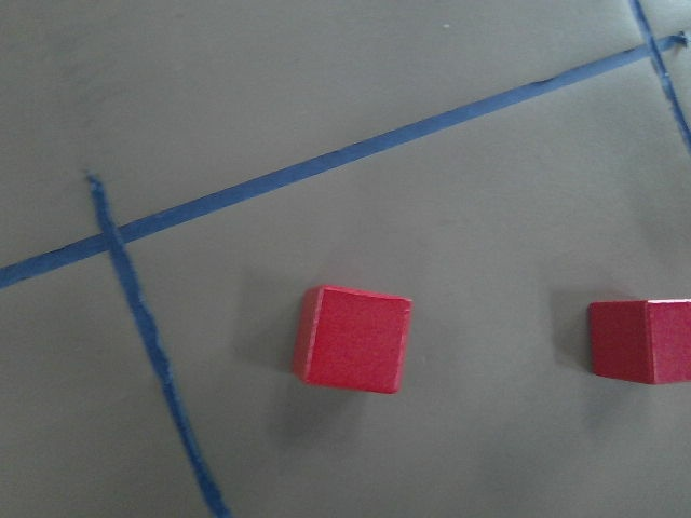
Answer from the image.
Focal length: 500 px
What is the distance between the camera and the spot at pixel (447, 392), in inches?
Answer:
12.4 inches.
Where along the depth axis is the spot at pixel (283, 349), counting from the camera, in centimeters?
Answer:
29.3 centimeters.
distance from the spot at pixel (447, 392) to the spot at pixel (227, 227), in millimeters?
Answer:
169 millimeters.
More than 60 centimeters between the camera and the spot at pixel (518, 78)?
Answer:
No.
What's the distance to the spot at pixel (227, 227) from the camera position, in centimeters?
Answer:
29.2 centimeters.
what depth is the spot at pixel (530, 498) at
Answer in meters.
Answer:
0.321 meters.
